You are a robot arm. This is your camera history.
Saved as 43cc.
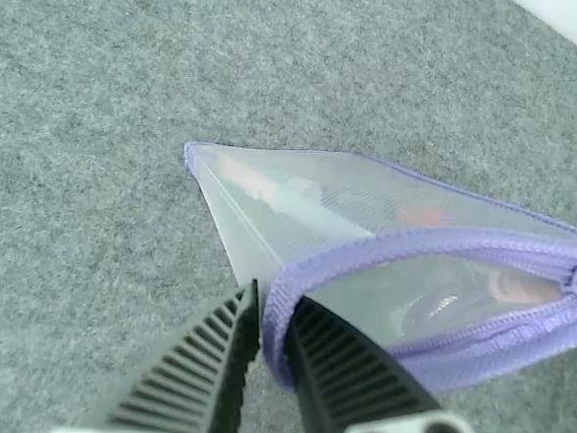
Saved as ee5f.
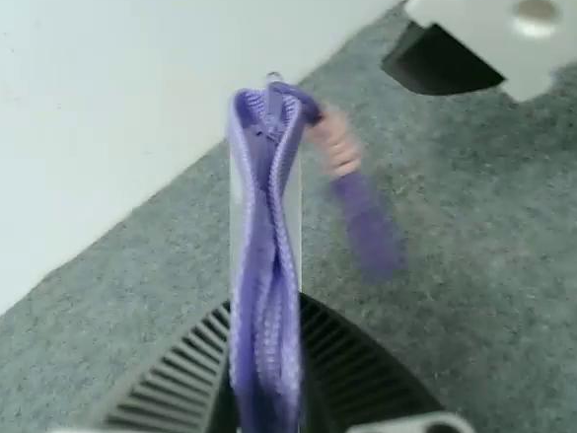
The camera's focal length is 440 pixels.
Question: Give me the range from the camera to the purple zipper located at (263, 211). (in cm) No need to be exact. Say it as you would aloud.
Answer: twelve centimetres

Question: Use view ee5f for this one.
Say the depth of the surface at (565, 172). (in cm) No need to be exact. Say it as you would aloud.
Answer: thirty-one centimetres

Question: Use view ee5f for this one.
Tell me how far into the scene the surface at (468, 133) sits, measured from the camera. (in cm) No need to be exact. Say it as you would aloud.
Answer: thirty-six centimetres

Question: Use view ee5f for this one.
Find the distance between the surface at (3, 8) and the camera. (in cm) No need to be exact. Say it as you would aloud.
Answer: thirty-three centimetres

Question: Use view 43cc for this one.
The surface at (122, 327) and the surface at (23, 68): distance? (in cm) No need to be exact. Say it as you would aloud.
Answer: seventeen centimetres

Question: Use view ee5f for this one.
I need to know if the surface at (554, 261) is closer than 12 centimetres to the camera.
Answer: no

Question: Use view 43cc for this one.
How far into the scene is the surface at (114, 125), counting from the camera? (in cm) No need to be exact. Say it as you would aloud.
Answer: twenty-nine centimetres

